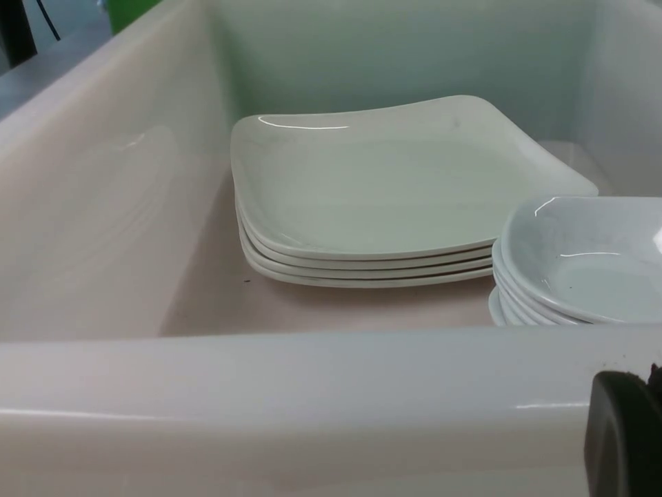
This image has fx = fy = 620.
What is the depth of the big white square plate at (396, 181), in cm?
44.4
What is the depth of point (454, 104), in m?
0.560
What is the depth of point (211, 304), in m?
0.395
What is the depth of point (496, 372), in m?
0.129
